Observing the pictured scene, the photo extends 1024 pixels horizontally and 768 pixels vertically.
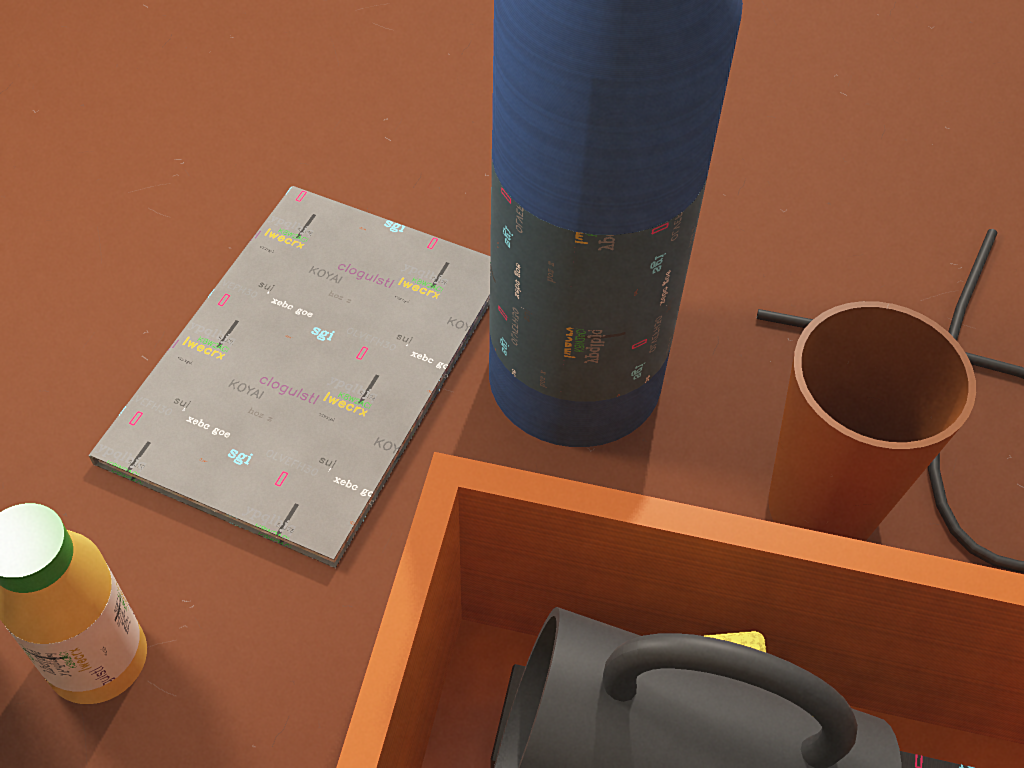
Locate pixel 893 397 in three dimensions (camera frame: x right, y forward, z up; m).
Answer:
(0.169, 0.553, -0.006)

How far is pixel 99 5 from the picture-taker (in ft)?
2.579

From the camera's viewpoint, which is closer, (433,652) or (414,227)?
(433,652)

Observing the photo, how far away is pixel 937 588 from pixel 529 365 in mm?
206

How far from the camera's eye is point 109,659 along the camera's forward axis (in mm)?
508

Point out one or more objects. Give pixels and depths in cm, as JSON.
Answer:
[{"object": "mug", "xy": [678, 706], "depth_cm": 37.1}, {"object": "bottle", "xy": [66, 607], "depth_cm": 46.7}]

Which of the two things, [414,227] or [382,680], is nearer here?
[382,680]

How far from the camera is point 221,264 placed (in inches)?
26.32

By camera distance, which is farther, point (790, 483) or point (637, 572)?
point (790, 483)

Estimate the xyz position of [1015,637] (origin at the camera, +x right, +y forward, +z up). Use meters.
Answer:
(0.183, 0.454, -0.092)

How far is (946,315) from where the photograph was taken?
0.660 meters

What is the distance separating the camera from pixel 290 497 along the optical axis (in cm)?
57.8

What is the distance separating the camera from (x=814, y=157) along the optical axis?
724mm

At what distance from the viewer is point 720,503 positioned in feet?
1.943

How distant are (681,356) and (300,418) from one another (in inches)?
7.68

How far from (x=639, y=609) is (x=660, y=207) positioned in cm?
16.1

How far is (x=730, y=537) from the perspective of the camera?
44.7 centimetres

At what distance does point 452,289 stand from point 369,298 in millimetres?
43
